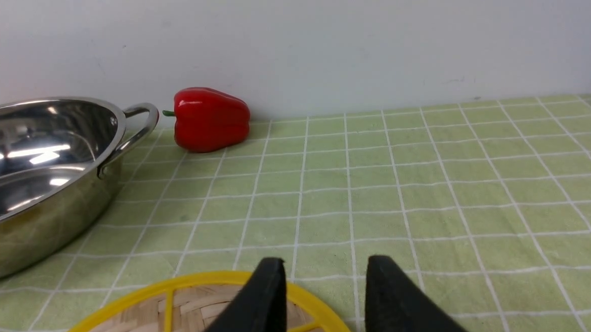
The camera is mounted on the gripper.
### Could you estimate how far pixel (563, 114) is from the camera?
45.0 cm

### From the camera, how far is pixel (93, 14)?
48.6 cm

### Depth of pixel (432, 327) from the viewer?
7.1 cm

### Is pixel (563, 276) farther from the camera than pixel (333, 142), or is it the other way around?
pixel (333, 142)

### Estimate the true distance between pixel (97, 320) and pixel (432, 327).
25.4 cm

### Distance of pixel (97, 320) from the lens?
27.4 cm

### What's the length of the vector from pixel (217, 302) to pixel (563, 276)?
21.2 cm

